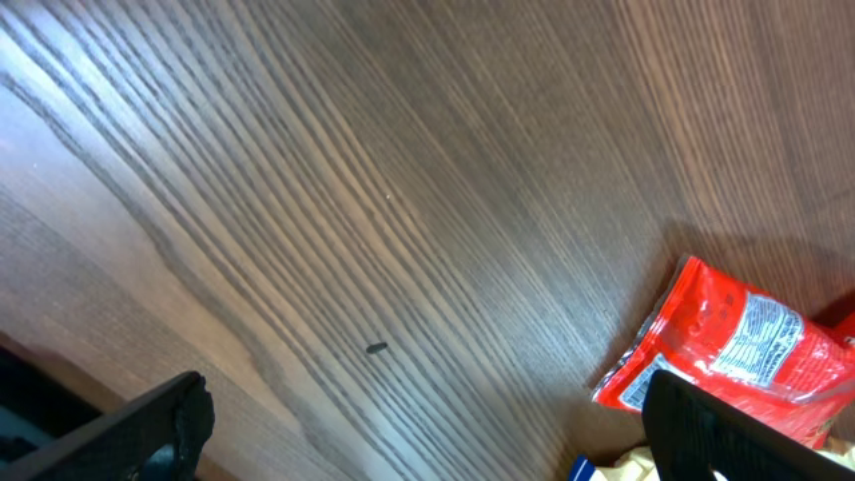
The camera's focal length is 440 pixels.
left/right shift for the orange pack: right by 16.3 centimetres
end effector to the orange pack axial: 12.1 centimetres
